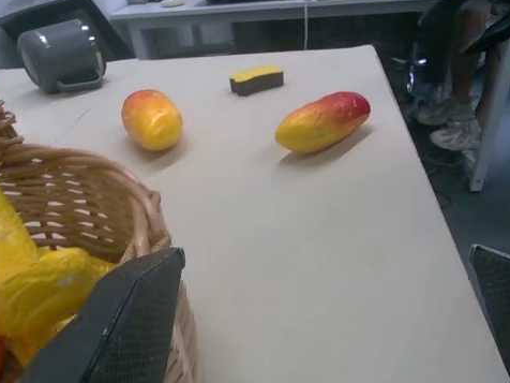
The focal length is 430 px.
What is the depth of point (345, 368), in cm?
22.5
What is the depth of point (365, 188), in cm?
36.8
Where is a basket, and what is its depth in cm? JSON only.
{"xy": [76, 199], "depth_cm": 23.7}
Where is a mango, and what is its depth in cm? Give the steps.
Position in the image: (328, 120)
Edge pixels: (313, 102), (333, 144)
Size in the image = √((333 − 313)² + (144 − 102)²) = 47 px
True size ≈ 4.5 cm
Distance from the camera = focal length × true size / size in the image = 430 × 4.5 / 47 = 41.2 cm
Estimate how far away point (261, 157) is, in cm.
42.4
